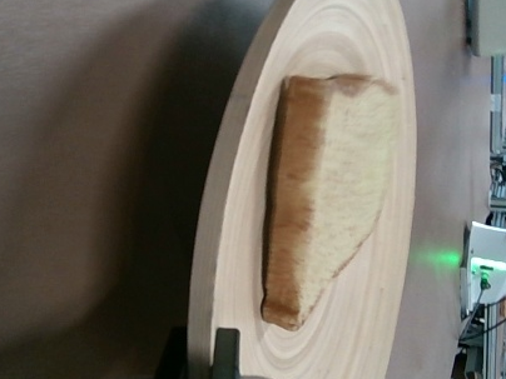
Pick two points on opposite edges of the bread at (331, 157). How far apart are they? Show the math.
Actual span ≈ 10.5 cm
Edge pixels: (311, 309), (343, 75)
Span in the image = √((343 − 311)² + (309 − 75)²) = 236 px
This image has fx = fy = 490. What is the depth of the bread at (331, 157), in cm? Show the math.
Distance = focal length × actual span ÷ span in the image = 490 × 10.5 ÷ 236 = 21.8 cm
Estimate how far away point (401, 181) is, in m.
0.357
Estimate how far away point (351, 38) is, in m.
0.256
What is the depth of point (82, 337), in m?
0.168
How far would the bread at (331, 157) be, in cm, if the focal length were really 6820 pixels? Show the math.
Distance = focal length × actual span ÷ span in the image = 6820 × 10.5 ÷ 236 = 303.4 cm
